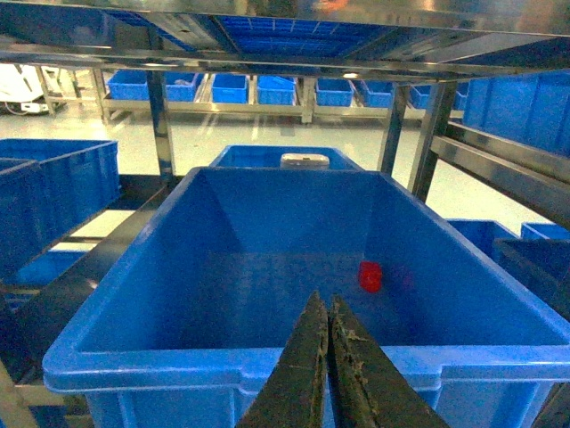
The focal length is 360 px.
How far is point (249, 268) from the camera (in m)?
0.653
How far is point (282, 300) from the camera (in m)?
0.570
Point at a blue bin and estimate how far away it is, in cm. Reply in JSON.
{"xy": [176, 339], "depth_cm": 44.7}
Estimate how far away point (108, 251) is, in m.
0.663
